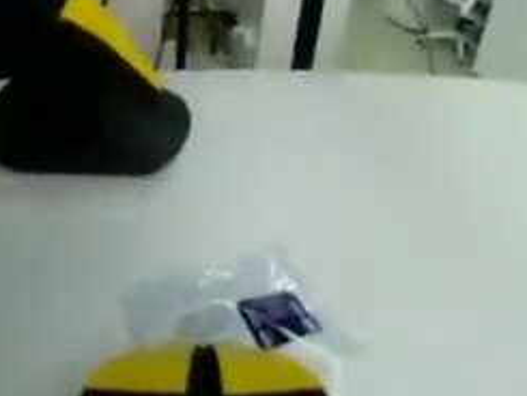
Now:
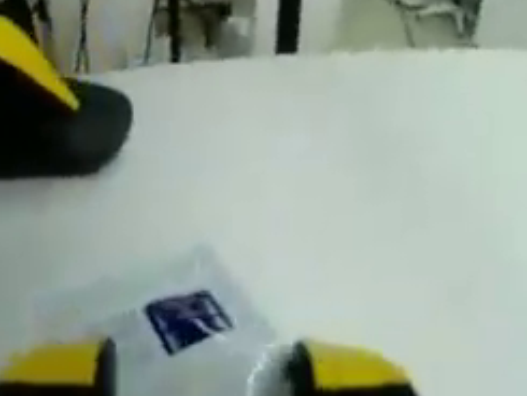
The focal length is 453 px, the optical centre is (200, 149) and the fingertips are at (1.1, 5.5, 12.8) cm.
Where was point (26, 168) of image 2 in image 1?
[77, 164]
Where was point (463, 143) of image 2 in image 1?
[496, 169]
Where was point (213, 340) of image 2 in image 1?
[298, 341]
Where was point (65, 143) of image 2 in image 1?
[132, 138]
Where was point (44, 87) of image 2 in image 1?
[135, 70]
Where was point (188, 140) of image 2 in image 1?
[245, 148]
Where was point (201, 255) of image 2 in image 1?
[276, 258]
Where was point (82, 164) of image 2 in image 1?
[145, 163]
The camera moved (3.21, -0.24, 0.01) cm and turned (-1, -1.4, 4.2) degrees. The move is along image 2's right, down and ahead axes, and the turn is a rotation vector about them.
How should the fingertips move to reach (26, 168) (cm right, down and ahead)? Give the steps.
Match in image 1: (77, 164)
Lens distortion: too large to triangulate
Estimated depth ≈ 19.1 cm
Right of the camera ≈ -7.7 cm
Down from the camera ≈ 0.8 cm
Offset = (right, down, depth) - fingertips = (-7.7, 0.8, 19.1) - (1.1, 5.5, 12.8) = (-8.8, -4.7, 6.3) cm
If I closed now, would that point be between the fingertips? no
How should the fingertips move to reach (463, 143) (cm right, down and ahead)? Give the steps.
Match in image 1: (496, 169)
Lens distortion: too large to triangulate
Estimated depth ≈ 22.1 cm
Right of the camera ≈ 14.6 cm
Down from the camera ≈ -0.4 cm
Offset = (right, down, depth) - fingertips = (14.6, -0.4, 22.1) - (1.1, 5.5, 12.8) = (13.5, -5.9, 9.3) cm
If I closed now, would that point be between the fingertips? no
